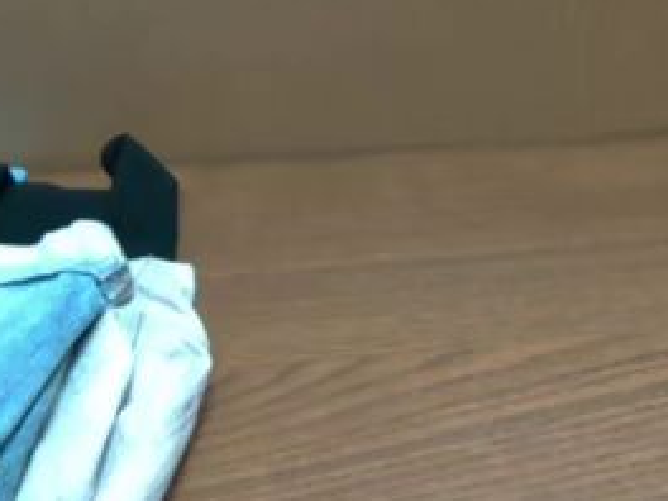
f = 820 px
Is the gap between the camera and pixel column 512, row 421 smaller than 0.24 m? no
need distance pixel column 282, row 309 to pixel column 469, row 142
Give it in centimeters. 25.5
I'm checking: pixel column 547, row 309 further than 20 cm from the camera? yes
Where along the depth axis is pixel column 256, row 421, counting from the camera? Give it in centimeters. 37.1
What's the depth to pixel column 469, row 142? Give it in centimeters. 63.3
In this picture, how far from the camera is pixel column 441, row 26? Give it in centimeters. 57.8
